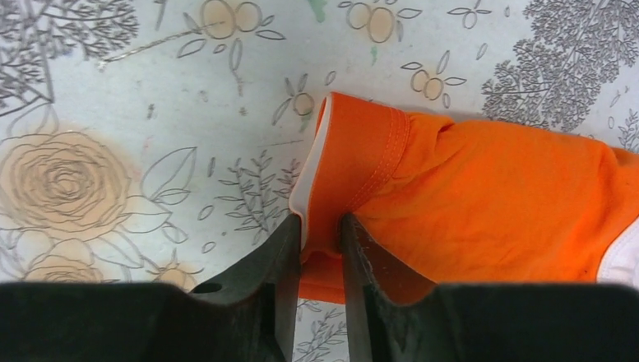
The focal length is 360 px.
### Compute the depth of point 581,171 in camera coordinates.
I'd estimate 17.9 centimetres.

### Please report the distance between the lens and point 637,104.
Looks like 19.7 centimetres.

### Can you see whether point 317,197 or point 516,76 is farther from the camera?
Point 516,76 is more distant.

